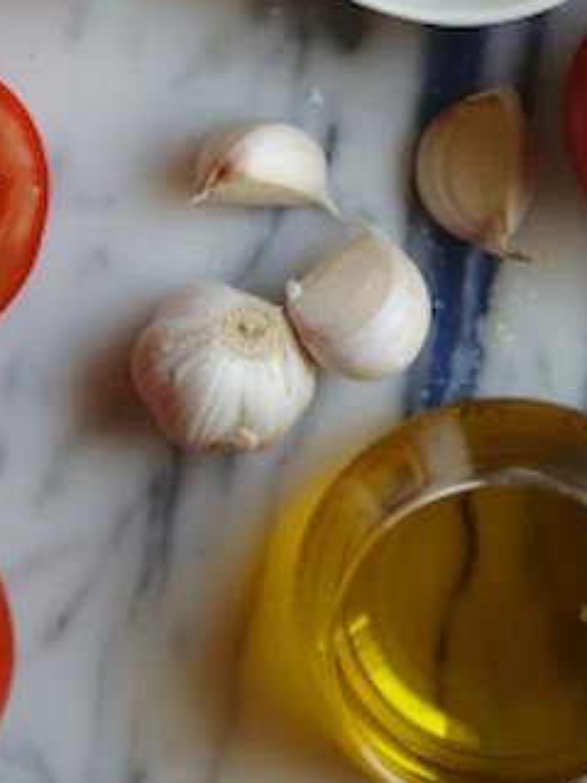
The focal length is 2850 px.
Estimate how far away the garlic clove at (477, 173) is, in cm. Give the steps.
Endpoints: (494, 88), (501, 260)
Physical size ~ 3.6 cm
Size in the image = sqrt((501 - 494)**2 + (260 - 88)**2) = 172 px
Depth = focal length * physical size / size in the image = 2850 * 3.6 / 172 = 59.7 cm
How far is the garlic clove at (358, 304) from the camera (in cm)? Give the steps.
Endpoints: (320, 258), (405, 372)
Physical size ~ 2.9 cm
Size in the image = sqrt((405 - 320)**2 + (372 - 258)**2) = 142 px
Depth = focal length * physical size / size in the image = 2850 * 2.9 / 142 = 58.2 cm
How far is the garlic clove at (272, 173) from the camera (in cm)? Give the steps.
Endpoints: (194, 161), (327, 168)
Physical size ~ 2.7 cm
Size in the image = sqrt((327 - 194)**2 + (168 - 161)**2) = 133 px
Depth = focal length * physical size / size in the image = 2850 * 2.7 / 133 = 57.9 cm
